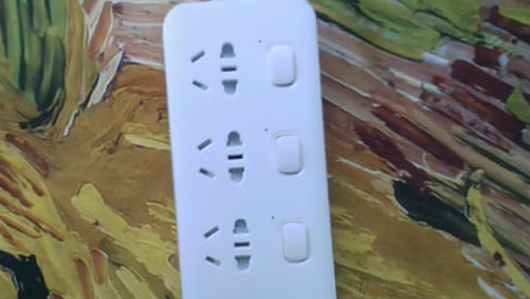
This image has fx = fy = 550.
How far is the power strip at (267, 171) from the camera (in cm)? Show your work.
Actual span ≈ 7.1 cm
Endpoints: (174, 178), (324, 167)
Span in pixels = √((324 - 174)² + (178 - 167)²) = 150 px
Distance = focal length × actual span / span in pixels = 550 × 7.1 / 150 = 26.0 cm
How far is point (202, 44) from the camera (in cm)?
26.0
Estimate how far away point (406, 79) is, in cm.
29.0
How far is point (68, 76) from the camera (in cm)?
28.6
